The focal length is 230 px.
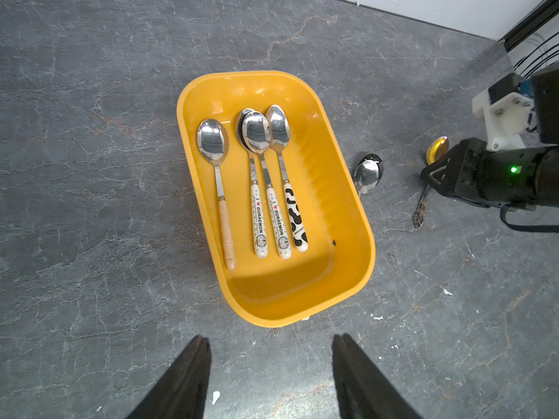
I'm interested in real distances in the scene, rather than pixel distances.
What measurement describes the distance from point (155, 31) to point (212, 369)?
40.5 centimetres

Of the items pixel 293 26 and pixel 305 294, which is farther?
pixel 293 26

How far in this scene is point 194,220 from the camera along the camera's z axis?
0.265 metres

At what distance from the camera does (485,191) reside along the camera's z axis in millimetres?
288

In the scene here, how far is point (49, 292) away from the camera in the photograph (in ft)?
0.680

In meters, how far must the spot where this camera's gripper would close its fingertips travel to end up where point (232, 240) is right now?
0.174

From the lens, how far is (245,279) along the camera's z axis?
0.854ft

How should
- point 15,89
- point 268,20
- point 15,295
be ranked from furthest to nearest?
1. point 268,20
2. point 15,89
3. point 15,295

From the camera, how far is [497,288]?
0.379 metres

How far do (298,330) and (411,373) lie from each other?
15.6 cm

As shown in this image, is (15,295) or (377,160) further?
(377,160)

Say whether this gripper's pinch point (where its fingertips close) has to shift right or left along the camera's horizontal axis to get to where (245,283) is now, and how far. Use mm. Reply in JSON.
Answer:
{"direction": "left", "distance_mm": 35}

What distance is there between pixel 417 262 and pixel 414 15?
53.5 centimetres

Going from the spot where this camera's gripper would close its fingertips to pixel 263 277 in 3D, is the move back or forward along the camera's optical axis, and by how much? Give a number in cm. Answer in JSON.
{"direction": "forward", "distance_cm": 17.3}

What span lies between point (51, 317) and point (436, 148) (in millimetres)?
542

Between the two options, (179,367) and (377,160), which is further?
(377,160)

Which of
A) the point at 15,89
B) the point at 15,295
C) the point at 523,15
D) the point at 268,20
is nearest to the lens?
the point at 15,295

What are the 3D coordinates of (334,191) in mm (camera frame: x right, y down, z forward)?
(65, -20, 286)

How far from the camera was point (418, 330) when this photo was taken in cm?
31.5

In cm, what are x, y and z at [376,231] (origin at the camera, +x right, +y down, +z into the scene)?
(13.7, 3.0, 33.8)

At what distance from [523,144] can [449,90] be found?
0.250m

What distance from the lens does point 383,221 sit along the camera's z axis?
1.138 feet

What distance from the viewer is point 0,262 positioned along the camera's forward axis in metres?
0.202

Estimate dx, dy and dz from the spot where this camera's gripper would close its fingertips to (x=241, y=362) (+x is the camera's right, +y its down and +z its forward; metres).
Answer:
(-0.036, 0.097, 0.145)

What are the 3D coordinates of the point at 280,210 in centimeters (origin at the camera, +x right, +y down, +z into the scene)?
(0.0, 0.2, 28.7)

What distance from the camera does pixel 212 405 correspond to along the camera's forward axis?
22.2cm

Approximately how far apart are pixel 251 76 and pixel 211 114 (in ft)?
0.207
